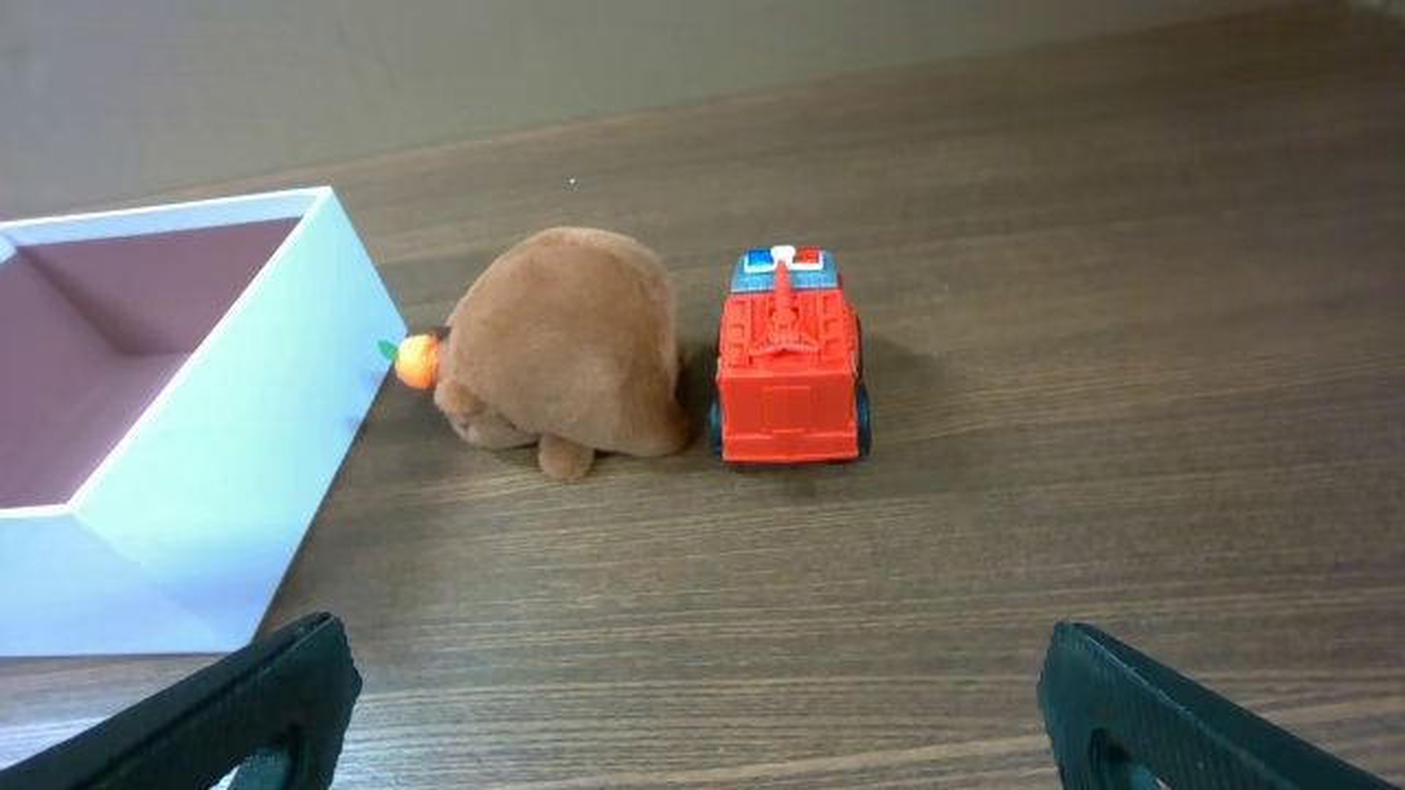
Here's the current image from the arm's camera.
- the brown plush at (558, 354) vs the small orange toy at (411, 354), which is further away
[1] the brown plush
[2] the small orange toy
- 2
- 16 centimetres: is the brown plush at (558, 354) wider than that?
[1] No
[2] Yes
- 1
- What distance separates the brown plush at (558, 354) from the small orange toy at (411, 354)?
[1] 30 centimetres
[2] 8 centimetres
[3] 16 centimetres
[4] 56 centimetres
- 2
